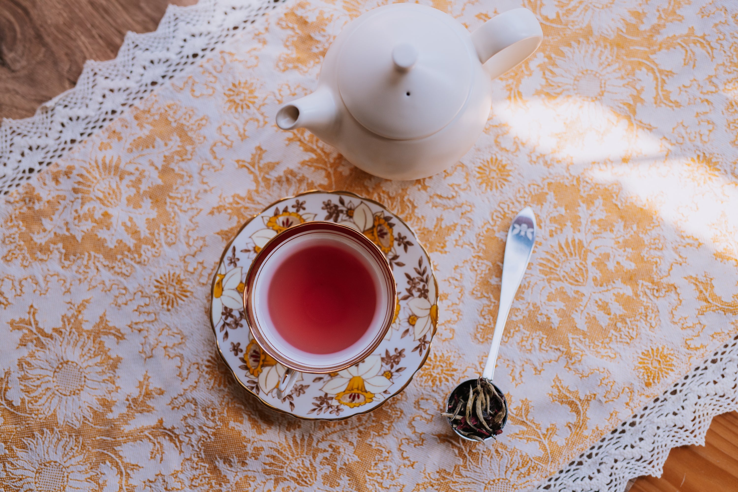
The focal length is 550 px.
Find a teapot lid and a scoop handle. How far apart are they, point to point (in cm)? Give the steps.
Teapot lid: at (404, 71), depth ≈ 25.7 cm
Scoop handle: at (511, 276), depth ≈ 35.0 cm
Gap across the image ≈ 12.5 cm
Depth gap = 35.0 - 25.7 = 9.3 cm
Total distance = sqrt(gap across the image^2 + depth gap^2) = sqrt(12.5^2 + 9.3^2) = 15.6 cm
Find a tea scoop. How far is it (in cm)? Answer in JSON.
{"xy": [481, 392], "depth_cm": 33.8}
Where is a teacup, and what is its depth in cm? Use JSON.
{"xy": [319, 299], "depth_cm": 32.2}
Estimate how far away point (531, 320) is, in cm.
35.6
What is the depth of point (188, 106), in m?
0.362
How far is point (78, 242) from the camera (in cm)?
35.9
